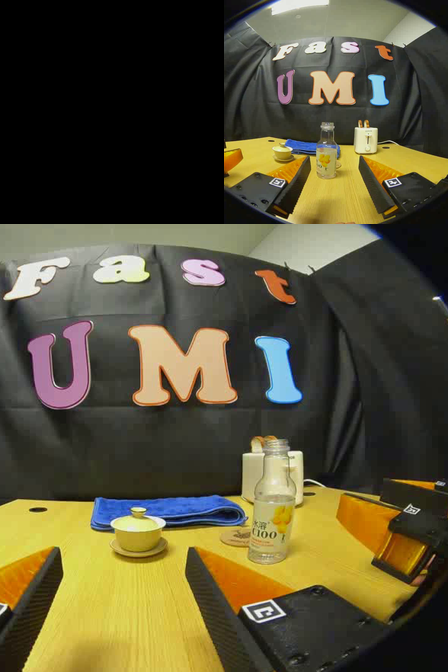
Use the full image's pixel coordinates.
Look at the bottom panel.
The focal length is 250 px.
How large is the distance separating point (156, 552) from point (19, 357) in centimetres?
82.2

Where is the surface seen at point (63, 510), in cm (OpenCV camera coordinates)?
(-41.1, 19.9, 52.3)

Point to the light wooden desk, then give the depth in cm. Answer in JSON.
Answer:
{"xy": [113, 617], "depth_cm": 16.2}

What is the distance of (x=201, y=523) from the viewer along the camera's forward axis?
1.605ft

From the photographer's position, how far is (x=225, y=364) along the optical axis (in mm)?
793

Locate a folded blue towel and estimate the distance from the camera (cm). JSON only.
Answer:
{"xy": [168, 510], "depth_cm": 49.7}

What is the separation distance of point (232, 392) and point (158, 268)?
696 mm

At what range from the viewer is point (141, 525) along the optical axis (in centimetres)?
31.7

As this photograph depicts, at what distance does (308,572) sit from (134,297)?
1.011m

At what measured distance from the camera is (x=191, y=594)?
0.229m

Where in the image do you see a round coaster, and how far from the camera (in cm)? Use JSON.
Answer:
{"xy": [237, 537], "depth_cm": 41.9}

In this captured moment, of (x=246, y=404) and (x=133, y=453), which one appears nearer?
(x=133, y=453)

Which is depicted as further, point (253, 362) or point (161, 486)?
point (253, 362)

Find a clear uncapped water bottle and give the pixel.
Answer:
(273, 508)

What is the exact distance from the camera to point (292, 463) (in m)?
0.608

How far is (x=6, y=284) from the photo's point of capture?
0.492 meters

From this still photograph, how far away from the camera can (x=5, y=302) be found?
503 millimetres

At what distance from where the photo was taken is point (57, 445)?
62.6 centimetres

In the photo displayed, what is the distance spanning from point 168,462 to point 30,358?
0.627 metres

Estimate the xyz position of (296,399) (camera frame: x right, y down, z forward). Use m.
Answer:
(0.279, -0.193, 0.870)

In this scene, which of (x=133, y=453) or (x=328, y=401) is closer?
(x=133, y=453)
